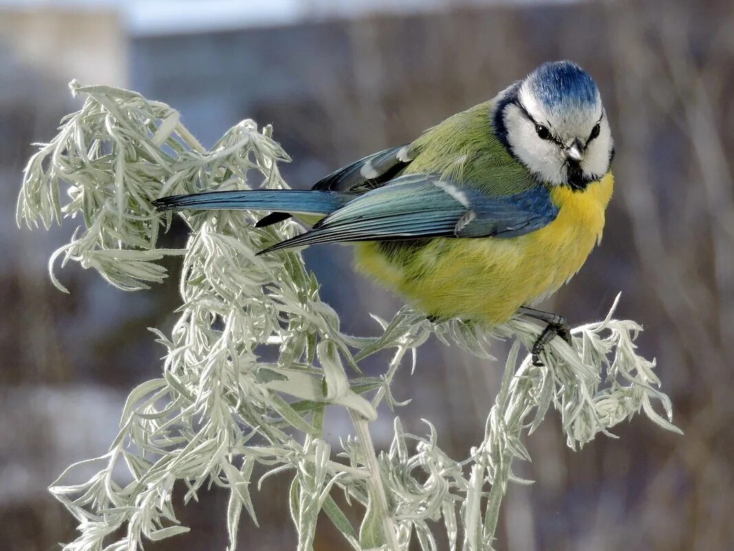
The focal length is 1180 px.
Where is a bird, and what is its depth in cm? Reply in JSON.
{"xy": [466, 203], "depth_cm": 27.8}
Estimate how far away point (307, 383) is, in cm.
21.2
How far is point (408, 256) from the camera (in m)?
0.272
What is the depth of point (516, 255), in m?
0.276
